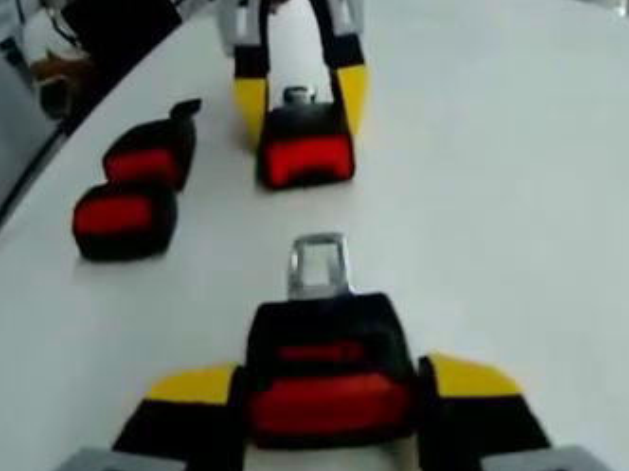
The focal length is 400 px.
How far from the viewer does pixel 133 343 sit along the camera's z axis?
0.150 m

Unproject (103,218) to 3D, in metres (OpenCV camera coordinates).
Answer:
(-0.103, -0.006, 0.176)

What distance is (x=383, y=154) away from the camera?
0.805ft

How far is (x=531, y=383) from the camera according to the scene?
121 millimetres

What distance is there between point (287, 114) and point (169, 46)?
0.484 m

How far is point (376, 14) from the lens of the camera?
24.40 inches

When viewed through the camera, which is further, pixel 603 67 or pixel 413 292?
pixel 603 67

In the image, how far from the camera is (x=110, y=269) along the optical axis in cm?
18.5

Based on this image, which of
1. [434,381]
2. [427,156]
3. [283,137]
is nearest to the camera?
[434,381]

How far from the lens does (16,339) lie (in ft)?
0.487

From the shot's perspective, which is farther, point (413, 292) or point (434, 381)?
point (413, 292)

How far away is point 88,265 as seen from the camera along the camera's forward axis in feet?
0.615

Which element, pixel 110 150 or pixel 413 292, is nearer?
pixel 413 292

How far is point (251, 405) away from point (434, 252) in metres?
0.110

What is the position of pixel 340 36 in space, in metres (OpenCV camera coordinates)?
(0.016, -0.125, 0.230)

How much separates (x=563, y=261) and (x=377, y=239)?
0.297 ft

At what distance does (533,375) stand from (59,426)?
0.574ft

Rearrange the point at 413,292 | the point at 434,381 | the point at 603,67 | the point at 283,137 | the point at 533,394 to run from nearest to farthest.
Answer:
the point at 434,381
the point at 533,394
the point at 413,292
the point at 283,137
the point at 603,67

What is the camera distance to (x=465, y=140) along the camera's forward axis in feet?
0.822

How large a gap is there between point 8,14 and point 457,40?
7.248ft

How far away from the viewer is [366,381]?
4.04 inches

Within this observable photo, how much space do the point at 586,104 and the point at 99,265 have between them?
1.301ft

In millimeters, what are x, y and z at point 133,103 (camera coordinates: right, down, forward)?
(-194, -137, 378)
